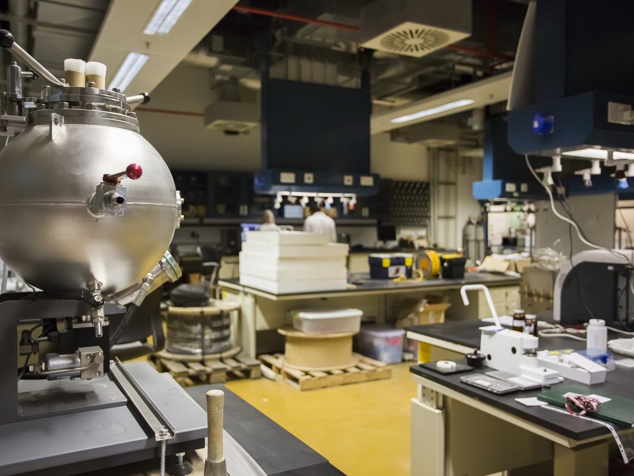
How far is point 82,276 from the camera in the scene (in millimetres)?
927

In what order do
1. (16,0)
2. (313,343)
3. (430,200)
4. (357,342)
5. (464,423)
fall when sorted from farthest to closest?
(430,200) > (357,342) > (313,343) > (16,0) > (464,423)

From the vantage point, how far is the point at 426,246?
10.0 metres

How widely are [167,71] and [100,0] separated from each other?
99 cm

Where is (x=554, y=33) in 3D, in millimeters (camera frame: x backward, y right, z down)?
(-2377, 1129, -975)

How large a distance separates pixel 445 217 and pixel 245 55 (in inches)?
278

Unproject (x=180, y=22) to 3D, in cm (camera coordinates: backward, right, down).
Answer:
(-318, -89, -141)

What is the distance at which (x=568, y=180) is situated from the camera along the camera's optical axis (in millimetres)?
6539

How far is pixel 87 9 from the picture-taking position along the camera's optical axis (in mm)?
3395

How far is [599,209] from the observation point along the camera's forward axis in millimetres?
6686

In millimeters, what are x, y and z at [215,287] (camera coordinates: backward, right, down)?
(-5485, -1141, 550)

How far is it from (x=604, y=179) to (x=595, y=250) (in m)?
4.12

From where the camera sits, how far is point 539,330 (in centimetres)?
263

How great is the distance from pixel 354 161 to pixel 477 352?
3.40 meters

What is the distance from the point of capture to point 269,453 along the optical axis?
3.42 ft

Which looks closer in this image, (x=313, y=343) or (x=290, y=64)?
(x=313, y=343)

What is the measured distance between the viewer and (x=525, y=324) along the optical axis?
2245mm

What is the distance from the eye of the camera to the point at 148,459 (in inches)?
35.9

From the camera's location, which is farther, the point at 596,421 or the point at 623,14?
the point at 623,14

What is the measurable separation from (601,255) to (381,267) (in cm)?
285

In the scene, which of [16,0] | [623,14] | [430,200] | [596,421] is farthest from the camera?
[430,200]

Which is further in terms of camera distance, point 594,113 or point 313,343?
point 313,343

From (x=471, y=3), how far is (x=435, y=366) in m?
2.66
